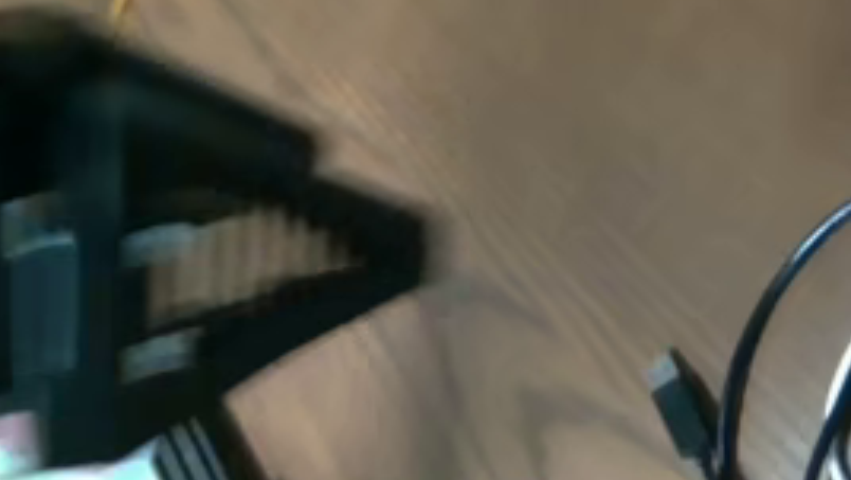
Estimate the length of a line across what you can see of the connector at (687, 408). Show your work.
Physical size ≈ 4.0 cm
Edge pixels: (662, 357), (711, 454)
Size in pixels = √((711 − 662)² + (454 − 357)²) = 109 px
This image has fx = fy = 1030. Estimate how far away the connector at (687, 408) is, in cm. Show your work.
Distance from the camera = focal length × physical size ÷ size in pixels = 1030 × 4.0 ÷ 109 = 37.8 cm
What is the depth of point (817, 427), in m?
0.341
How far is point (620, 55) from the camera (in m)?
0.432
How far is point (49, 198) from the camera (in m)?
0.166
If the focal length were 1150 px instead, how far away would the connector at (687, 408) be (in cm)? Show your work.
Distance from the camera = focal length × physical size ÷ size in pixels = 1150 × 4.0 ÷ 109 = 42.2 cm
